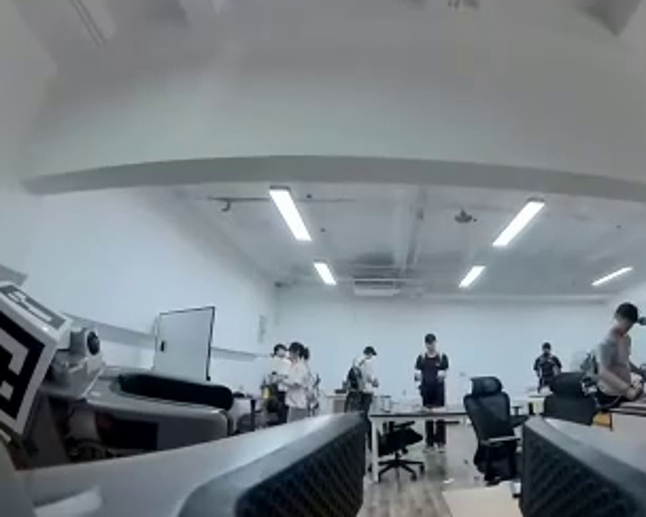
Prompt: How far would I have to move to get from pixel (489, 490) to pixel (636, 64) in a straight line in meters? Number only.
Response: 2.94

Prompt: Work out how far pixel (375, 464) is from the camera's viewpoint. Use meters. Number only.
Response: 3.26

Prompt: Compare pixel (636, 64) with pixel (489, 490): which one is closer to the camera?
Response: pixel (489, 490)

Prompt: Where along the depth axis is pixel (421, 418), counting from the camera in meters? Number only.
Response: 3.15

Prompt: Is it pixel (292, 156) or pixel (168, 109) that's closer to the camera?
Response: pixel (292, 156)

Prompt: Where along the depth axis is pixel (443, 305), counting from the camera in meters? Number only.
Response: 5.29

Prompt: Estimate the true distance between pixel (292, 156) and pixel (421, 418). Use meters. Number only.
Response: 2.98

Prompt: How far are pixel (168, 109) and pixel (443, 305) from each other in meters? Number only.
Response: 4.88

